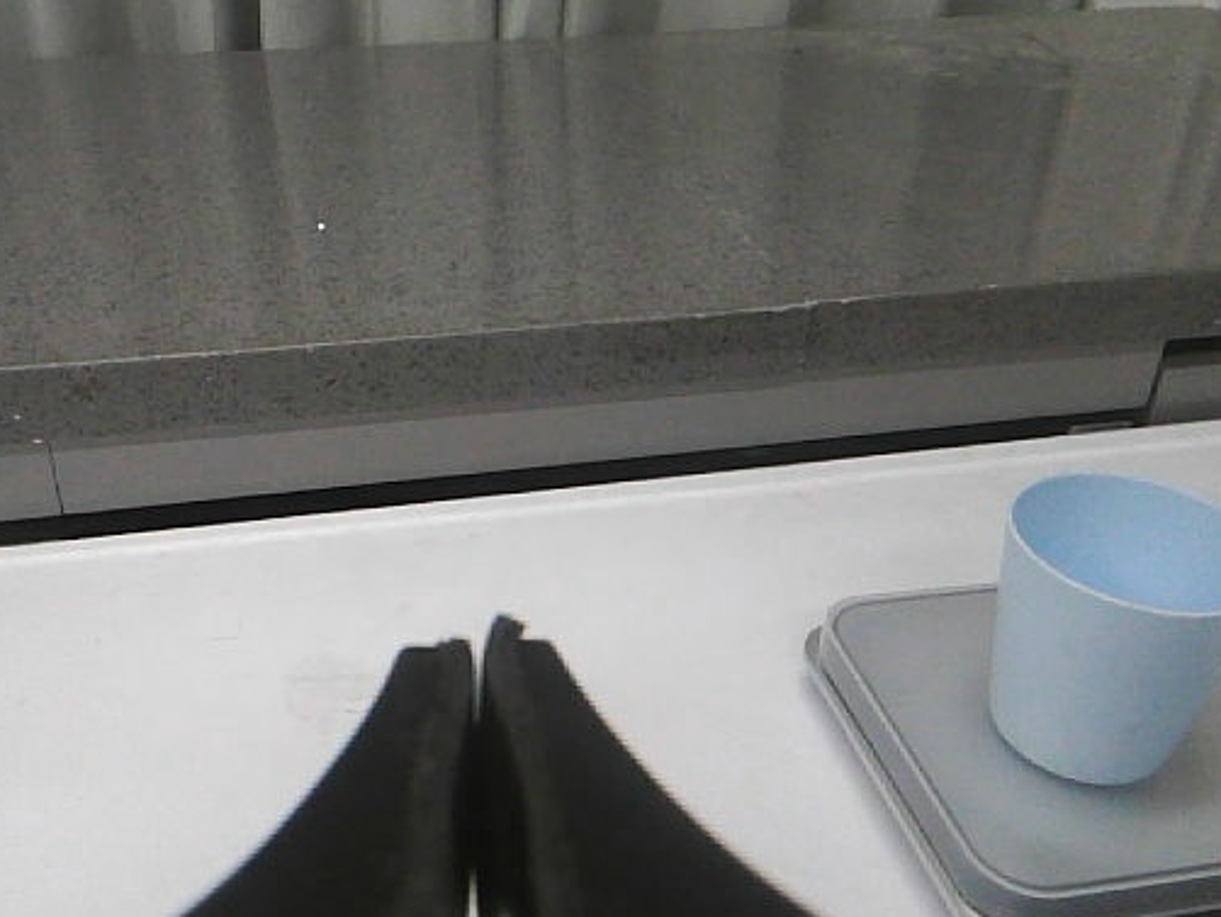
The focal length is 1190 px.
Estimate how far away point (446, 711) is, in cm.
10.6
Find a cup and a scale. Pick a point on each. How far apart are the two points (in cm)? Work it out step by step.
Cup: pixel (1100, 711), depth ≈ 37.7 cm
Scale: pixel (1095, 898), depth ≈ 36.9 cm
Difference in the image plane ≈ 5.6 cm
Depth difference = 37.7 - 36.9 = 0.8 cm
Distance = √(difference in the image plane² + depth difference²) = √(5.6² + 0.8²) = 5.7 cm
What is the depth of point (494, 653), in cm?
11.9
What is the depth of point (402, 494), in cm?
62.3
